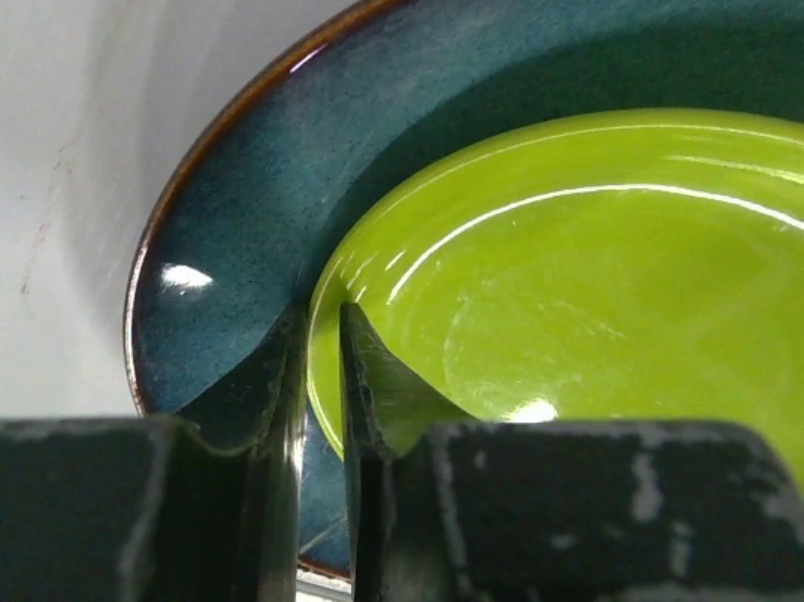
* **viewer distance to the small pale green round dish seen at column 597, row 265:** 13 centimeters
* **range to the blue-grey plate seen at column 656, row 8 from gripper tips:** 10 centimeters
